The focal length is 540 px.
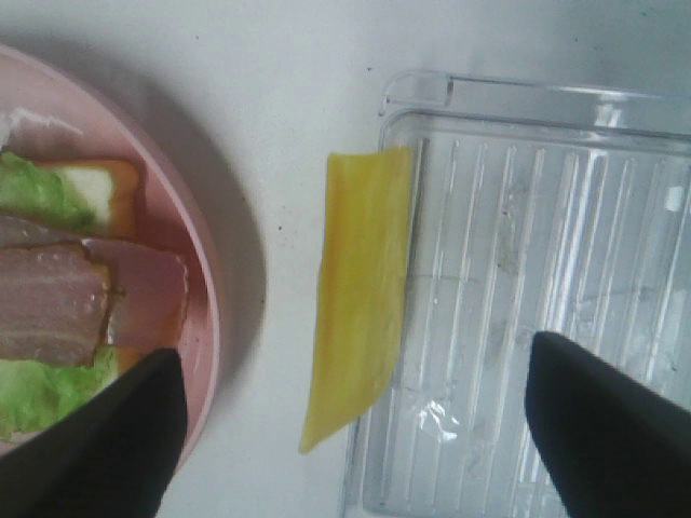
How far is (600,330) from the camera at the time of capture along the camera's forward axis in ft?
0.739

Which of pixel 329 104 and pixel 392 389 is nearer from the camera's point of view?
pixel 329 104

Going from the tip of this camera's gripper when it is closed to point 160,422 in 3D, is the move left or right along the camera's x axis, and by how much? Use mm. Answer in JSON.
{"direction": "left", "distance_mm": 36}

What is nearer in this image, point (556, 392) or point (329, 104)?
point (556, 392)

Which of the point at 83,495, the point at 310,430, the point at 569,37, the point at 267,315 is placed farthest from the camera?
the point at 267,315

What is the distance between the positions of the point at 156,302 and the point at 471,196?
0.430 feet

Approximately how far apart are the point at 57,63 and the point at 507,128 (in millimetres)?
183

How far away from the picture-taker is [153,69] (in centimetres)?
22.0

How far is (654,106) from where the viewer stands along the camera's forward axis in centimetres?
19.6

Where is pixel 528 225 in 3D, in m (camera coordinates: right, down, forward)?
(0.074, -0.006, 0.219)

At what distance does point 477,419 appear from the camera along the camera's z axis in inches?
9.43

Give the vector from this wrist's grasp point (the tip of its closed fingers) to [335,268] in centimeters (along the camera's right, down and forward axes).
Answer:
(-0.3, -2.3, 2.7)

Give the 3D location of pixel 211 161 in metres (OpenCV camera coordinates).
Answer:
(-0.056, -0.033, 0.227)

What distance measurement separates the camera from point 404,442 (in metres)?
0.245

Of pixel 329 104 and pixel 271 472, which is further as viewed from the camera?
pixel 271 472

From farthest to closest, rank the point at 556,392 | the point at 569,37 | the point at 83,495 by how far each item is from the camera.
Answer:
1. the point at 569,37
2. the point at 556,392
3. the point at 83,495

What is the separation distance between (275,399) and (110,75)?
0.514ft

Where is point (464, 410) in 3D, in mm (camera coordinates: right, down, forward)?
(53, 76, 239)

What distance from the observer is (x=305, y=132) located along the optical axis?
0.721 ft

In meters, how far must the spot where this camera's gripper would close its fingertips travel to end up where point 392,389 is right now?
0.127

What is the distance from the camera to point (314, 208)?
22.6 centimetres

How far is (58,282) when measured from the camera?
0.201 meters

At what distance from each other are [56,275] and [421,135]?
0.147 m

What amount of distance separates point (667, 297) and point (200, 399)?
0.197 metres

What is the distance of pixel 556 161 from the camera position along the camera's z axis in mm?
212

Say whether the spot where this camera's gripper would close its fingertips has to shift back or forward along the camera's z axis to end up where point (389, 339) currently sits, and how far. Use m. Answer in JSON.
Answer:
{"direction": "forward", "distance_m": 0.073}

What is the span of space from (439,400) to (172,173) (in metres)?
0.149
